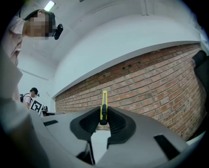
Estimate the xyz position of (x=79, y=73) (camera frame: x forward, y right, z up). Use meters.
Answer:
(0.633, -0.356, 0.132)

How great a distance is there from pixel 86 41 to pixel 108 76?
1029 millimetres

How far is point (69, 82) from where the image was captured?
71.7cm

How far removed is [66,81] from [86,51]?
0.64 m

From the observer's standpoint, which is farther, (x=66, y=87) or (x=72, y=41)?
(x=72, y=41)

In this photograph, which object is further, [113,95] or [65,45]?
[65,45]

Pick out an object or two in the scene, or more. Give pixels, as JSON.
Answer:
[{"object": "knife", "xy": [103, 105]}]

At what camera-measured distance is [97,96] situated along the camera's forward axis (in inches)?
22.87

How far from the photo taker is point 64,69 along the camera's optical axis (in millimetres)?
1019

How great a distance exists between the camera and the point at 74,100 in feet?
2.48

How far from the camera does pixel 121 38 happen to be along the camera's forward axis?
479mm

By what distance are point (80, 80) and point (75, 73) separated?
144mm

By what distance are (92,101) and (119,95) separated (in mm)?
346

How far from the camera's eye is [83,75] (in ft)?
1.93

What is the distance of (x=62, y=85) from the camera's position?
84.2 centimetres

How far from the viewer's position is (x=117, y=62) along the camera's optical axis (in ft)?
1.66

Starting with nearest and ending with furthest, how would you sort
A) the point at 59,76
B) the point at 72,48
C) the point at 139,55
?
the point at 139,55 < the point at 59,76 < the point at 72,48

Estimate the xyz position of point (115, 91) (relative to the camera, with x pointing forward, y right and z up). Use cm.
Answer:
(50.0, 11.0, -9.1)
